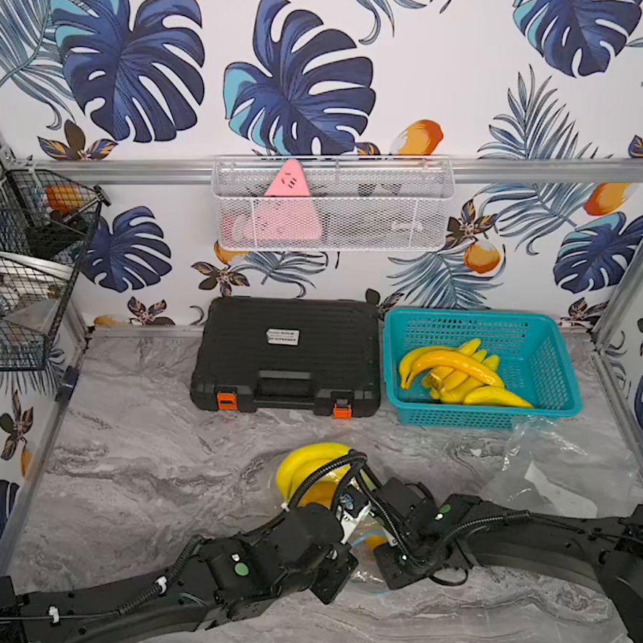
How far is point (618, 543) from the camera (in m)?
0.49
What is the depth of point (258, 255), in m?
1.13
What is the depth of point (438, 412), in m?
1.02
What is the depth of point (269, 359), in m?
1.11
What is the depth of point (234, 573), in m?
0.58
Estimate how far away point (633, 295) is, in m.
1.14
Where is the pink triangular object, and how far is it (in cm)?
(285, 214), 88.5 cm
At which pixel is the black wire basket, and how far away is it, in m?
(25, 239), 0.949 m
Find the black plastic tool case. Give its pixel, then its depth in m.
(252, 356), 1.102 m
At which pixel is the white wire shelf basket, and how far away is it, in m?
(389, 209), 0.960 m
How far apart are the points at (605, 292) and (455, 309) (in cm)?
32.1
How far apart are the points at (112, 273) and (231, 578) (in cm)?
82.5
